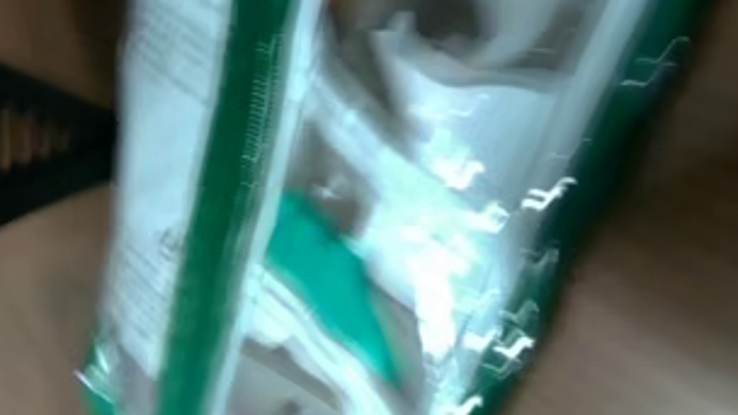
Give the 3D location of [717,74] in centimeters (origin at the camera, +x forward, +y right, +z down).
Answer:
(9.1, 4.2, -1.6)

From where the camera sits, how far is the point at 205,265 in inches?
6.88

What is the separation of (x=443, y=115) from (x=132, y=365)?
13.3 cm

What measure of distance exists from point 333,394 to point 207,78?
2.60 inches

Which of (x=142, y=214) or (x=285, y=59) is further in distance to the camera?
(x=142, y=214)

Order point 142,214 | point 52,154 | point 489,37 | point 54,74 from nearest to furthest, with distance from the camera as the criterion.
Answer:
point 489,37 → point 142,214 → point 52,154 → point 54,74

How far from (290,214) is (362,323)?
25mm

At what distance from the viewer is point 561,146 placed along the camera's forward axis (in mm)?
100

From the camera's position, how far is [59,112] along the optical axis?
21.8 cm

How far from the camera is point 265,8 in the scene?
0.143 metres

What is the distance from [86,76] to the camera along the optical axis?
0.882 ft

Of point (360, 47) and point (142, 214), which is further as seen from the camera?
point (142, 214)

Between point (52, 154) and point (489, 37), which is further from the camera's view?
point (52, 154)

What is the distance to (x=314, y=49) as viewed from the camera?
0.135 m

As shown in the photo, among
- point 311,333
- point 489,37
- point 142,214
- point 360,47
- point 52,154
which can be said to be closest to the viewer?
point 489,37

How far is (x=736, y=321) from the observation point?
9.3cm

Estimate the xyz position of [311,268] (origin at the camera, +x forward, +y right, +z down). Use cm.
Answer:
(14.7, -1.0, 1.1)

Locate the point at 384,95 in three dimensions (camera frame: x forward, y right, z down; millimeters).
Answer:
(123, 3, -17)

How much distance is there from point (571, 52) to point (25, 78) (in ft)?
0.513

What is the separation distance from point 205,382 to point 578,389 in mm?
98

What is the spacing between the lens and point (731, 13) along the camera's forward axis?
88mm

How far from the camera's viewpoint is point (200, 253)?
176 millimetres
